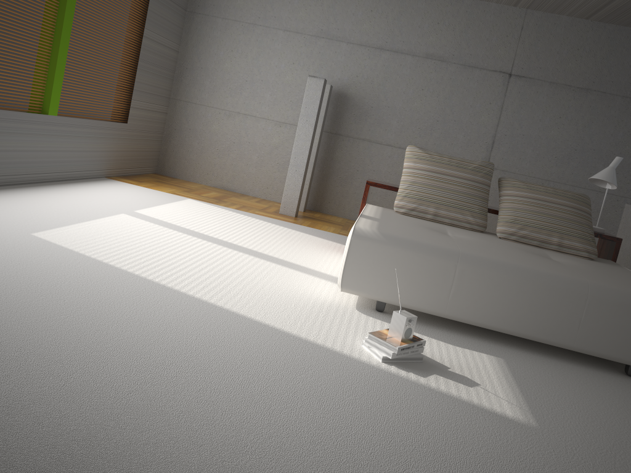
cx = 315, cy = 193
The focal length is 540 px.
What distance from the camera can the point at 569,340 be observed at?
10.7ft

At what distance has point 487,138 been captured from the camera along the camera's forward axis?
708cm

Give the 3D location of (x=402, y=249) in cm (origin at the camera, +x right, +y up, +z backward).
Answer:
(54, -35, -337)

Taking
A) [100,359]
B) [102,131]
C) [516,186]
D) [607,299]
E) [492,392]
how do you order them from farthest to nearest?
[102,131]
[516,186]
[607,299]
[492,392]
[100,359]

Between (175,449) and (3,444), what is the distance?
47cm

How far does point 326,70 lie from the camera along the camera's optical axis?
7.33 meters

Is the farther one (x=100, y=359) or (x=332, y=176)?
(x=332, y=176)

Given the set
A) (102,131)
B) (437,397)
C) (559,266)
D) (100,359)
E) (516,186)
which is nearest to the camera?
(100,359)

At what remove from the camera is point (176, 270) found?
3.45 meters

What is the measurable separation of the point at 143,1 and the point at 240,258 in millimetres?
3991

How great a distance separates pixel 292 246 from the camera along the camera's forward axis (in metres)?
4.89

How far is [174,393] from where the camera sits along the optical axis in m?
1.98

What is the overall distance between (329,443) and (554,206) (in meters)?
3.35

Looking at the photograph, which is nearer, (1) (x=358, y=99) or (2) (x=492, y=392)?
(2) (x=492, y=392)

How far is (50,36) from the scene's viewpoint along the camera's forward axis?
200 inches

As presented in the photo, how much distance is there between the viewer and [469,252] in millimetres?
3380

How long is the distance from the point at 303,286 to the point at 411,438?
176 cm

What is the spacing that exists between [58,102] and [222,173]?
8.99 feet

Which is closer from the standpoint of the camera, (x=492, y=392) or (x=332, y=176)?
(x=492, y=392)

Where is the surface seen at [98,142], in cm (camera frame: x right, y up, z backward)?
(-243, 57, -612)

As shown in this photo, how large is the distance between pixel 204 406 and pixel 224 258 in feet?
6.81

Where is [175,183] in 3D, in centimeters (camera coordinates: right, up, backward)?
(-186, 13, -724)

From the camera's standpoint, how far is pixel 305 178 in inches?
280
